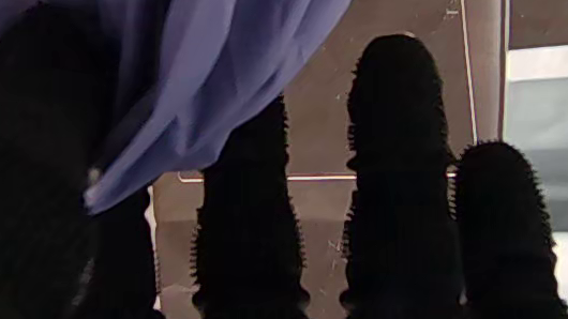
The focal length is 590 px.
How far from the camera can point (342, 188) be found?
521 mm

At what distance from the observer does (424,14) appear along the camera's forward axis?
1.550ft

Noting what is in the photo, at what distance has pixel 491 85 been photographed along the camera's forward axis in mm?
452

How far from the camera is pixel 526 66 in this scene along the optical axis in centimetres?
43.9

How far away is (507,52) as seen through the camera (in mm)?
444
